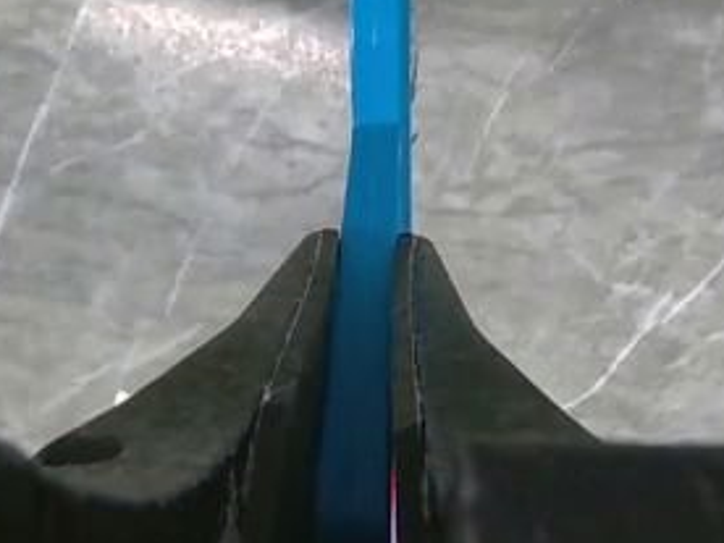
i need the depth for the spot at (418,148)
A. 133.7 in
B. 63.0 in
C. 14.0 in
D. 29.7 in
C. 14.0 in
If you stretched a string from the spot at (418,148) straight to the spot at (148,182), how long would it be?
A. 2.5 in
B. 1.6 in
C. 4.2 in
D. 0.9 in
C. 4.2 in
In this picture, how far from the camera is the spot at (148,182)?
A. 15.4 in
B. 33.8 in
A. 15.4 in
Calculate the distance from the spot at (518,323) to the spot at (717,100).
A. 8.6 in
B. 4.2 in
B. 4.2 in
Depth estimate for the spot at (641,240), please.
A. 3.6 in
B. 1.9 in
C. 7.1 in
D. 13.8 in
D. 13.8 in
Which of these is closer to the viewer: the spot at (683,51) or the spot at (664,373)?
A. the spot at (664,373)
B. the spot at (683,51)
B. the spot at (683,51)
What's the distance to the spot at (717,100) from the camera position?
A. 35.2 in
B. 12.7 in
C. 25.1 in
D. 17.8 in
B. 12.7 in
What distance is the spot at (518,323) from the camera at?
A. 14.8 in
B. 21.1 in
A. 14.8 in
